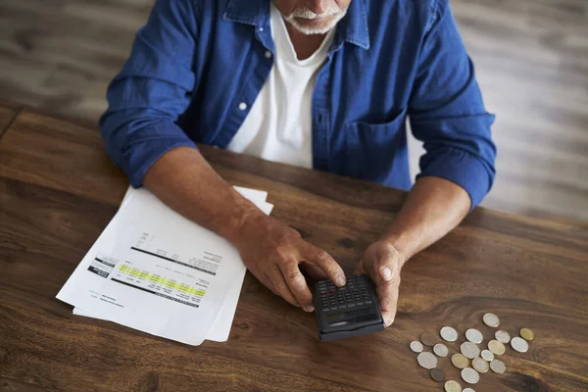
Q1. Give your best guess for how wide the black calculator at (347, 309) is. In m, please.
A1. 0.08

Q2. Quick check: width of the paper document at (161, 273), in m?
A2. 0.23

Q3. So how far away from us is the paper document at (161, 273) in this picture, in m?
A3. 1.23

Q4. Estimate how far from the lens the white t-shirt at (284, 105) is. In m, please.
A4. 1.46

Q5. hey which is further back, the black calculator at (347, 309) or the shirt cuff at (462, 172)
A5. shirt cuff

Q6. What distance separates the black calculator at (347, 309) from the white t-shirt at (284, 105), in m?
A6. 0.42

